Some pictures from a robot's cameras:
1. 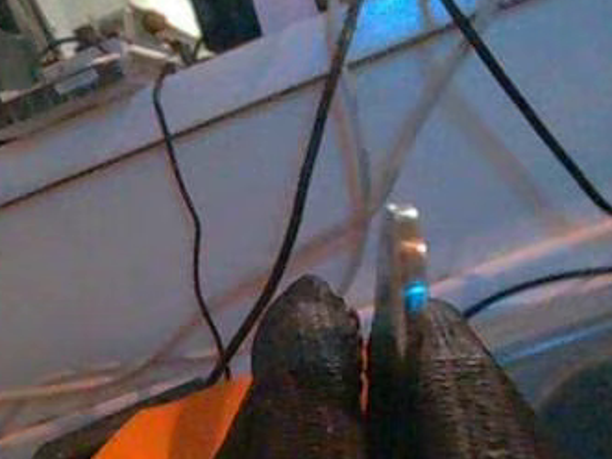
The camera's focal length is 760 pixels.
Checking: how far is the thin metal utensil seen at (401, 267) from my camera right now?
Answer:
roughly 0.083 metres
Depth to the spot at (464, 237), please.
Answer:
roughly 0.490 metres
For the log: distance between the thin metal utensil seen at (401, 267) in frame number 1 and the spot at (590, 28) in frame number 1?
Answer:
roughly 0.425 metres
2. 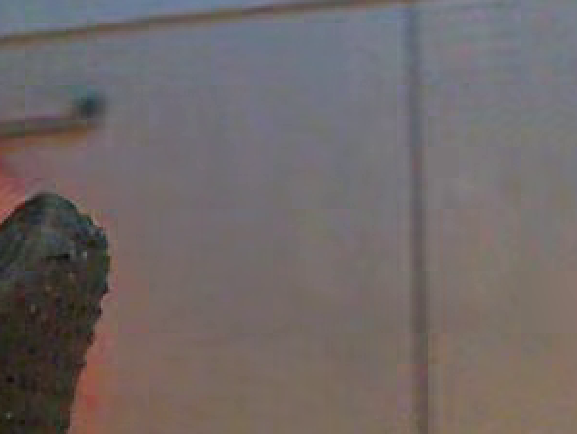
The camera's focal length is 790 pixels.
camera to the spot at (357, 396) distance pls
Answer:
roughly 0.596 metres
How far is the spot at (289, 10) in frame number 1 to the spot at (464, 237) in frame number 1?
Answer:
roughly 0.193 metres
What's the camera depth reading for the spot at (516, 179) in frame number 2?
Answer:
roughly 0.499 metres
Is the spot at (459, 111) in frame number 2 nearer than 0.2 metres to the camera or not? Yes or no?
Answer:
no
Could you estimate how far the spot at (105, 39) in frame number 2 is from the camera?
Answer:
roughly 0.450 metres
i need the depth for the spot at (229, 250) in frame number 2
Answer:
roughly 0.528 metres
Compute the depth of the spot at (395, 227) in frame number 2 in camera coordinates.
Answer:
roughly 0.519 metres
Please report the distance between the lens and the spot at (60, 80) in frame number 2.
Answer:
roughly 0.462 metres
